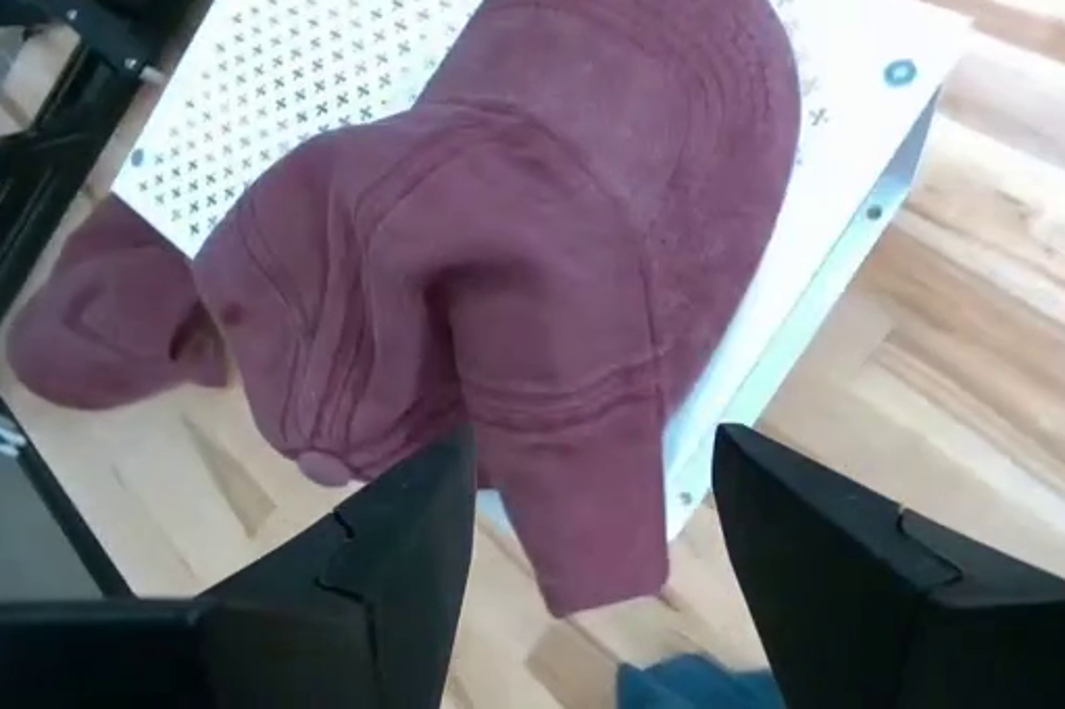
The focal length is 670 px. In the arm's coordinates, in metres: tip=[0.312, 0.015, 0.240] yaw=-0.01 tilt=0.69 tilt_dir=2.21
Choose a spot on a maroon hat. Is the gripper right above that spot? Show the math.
Maroon hat: pixel (478, 267)
Spot straight below the gripper: (786, 450)
Error right in the picture ~ -0.052 m
Error up in the picture ~ 0.047 m
Picture right, in the arm's axes = (cos(yaw), sin(yaw)) = (cos(-0.01), sin(-0.01)) = (1.000, -0.010)
Picture up, in the arm's axes = (-sin(yaw), cos(yaw)) = (0.010, 1.000)
Move = error right * picture right + error up * picture up = -0.052 * (1.000, -0.010) + 0.047 * (0.010, 1.000) = (-0.052, 0.048) m
Goal = tip + move = (0.312, 0.015) + (-0.052, 0.048) = (0.260, 0.063) m
Distance to move = sqrt((-0.052)**2 + 0.048**2) = 0.071 m
Lined up (within 0.02 m)? 0.071 >= 0.02, so no
